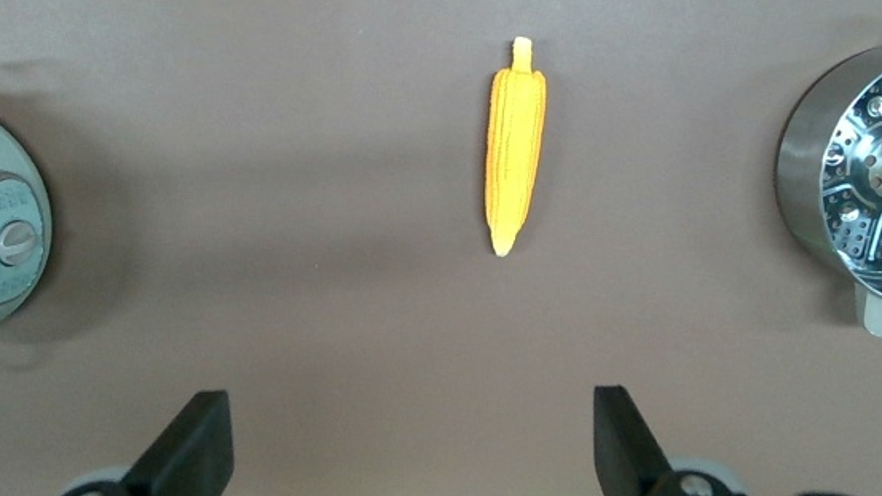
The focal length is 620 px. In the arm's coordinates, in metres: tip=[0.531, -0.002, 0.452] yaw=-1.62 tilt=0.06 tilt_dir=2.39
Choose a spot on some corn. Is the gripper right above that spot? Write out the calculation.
Corn: pixel (512, 133)
Spot straight below the gripper: (458, 156)
Error right in the picture ≈ 0.051 m
Error up in the picture ≈ 0.026 m
Picture right, in the arm's axes = (cos(yaw), sin(yaw)) = (cos(-1.62), sin(-1.62)) = (-0.049, -0.999)
Picture up, in the arm's axes = (-sin(yaw), cos(yaw)) = (0.999, -0.049)
Move = error right × picture right + error up × picture up = 0.051 × (-0.049, -0.999) + 0.026 × (0.999, -0.049) = (0.023, -0.052) m
Goal = tip + move = (0.531, -0.002) + (0.023, -0.052) = (0.554, -0.054) m
Distance to move = √(0.023² + (-0.052)²) = 0.057 m
Lined up (within 0.02 m)? 0.057 ≥ 0.02, so no
